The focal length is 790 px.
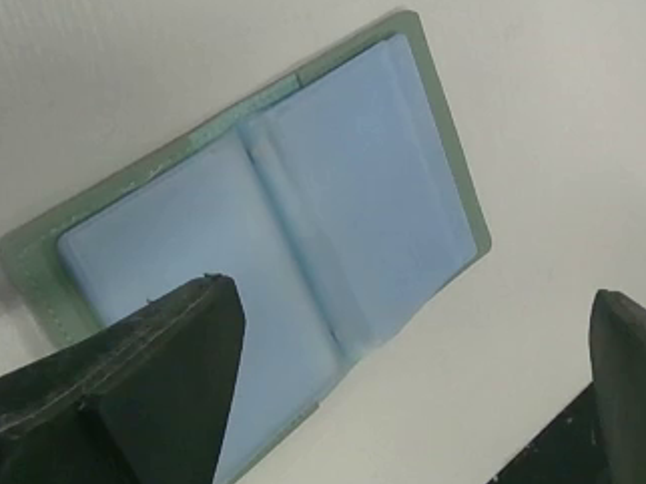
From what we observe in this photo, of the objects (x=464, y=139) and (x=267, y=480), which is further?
(x=464, y=139)

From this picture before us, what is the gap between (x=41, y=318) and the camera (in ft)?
0.721

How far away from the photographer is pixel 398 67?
0.276m

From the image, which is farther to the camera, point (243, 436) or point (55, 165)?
point (243, 436)

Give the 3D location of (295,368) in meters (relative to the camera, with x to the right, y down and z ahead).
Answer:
(-0.009, 0.041, 0.268)

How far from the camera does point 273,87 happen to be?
25.0 centimetres

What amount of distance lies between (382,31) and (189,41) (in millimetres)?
73

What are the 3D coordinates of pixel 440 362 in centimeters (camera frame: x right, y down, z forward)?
(4.7, 4.8, 32.0)

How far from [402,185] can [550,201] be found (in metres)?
0.101

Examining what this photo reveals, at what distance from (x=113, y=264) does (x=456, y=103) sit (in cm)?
14.7

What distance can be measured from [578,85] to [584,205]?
5.8cm

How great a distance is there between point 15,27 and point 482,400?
0.766 ft

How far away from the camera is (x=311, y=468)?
0.938 ft

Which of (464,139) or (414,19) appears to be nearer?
(414,19)

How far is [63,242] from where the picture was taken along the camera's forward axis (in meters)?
0.217

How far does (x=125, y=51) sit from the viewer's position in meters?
0.223

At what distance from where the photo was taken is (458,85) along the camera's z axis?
0.303 m

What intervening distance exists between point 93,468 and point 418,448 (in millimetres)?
243

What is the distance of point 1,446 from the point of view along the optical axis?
78 millimetres

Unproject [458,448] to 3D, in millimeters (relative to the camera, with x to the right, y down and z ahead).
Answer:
(57, 88, 336)

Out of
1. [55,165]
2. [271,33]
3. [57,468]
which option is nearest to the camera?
[57,468]

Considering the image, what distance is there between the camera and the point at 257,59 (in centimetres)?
24.8

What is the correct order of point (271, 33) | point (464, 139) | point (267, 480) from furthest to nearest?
point (464, 139) > point (267, 480) > point (271, 33)
